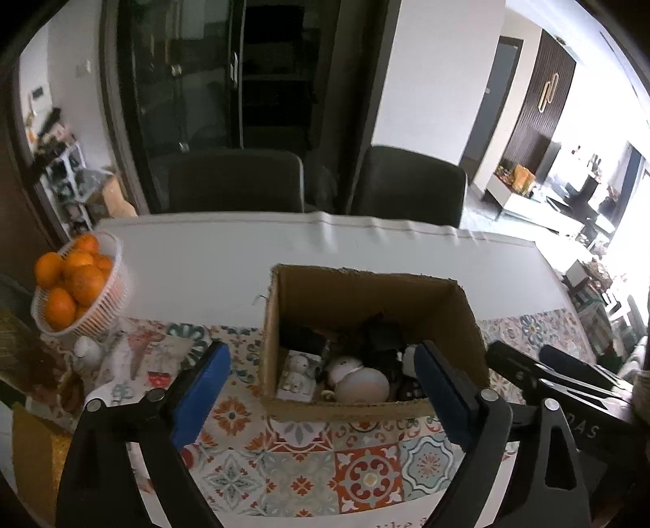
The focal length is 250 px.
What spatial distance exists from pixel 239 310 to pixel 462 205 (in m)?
0.763

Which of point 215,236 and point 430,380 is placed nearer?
point 430,380

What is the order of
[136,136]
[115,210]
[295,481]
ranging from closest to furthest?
[295,481]
[136,136]
[115,210]

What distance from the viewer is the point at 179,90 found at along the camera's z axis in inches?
36.11

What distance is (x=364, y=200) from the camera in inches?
29.12

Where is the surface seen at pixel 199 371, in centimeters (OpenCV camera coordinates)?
(-5.1, 3.9, 9.0)

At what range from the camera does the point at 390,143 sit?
121.1cm

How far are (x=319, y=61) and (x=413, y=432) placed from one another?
1591 millimetres

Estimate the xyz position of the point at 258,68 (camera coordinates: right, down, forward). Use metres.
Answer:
(-0.741, -2.399, 2.069)

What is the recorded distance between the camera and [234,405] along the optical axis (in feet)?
0.984

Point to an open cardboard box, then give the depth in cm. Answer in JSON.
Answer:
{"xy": [467, 321], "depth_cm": 26.1}

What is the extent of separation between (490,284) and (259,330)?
52.5cm

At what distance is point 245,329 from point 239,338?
1.9 centimetres

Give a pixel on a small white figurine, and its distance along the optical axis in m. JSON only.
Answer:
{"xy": [296, 371], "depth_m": 0.310}

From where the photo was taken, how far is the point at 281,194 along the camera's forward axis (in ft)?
1.891

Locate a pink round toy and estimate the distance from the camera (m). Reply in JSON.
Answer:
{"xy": [362, 383], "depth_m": 0.286}

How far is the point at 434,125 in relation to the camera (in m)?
1.109

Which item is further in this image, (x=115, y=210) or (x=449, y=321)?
(x=115, y=210)

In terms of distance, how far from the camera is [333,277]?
0.282 m

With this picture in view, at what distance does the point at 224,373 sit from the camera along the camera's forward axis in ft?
0.358
